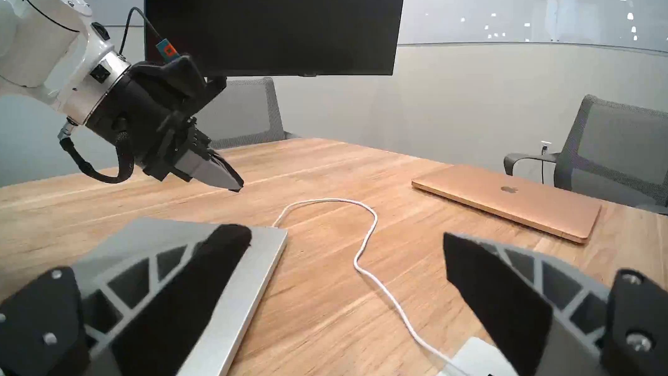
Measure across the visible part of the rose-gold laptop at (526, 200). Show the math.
Real span ≈ 30.3 cm
Endpoints: (437, 170), (594, 223)
Span in pixels = √((594 - 437)² + (223 - 170)²) = 166 px
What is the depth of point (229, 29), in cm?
65.0
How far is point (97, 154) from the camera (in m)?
1.686
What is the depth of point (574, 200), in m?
0.495
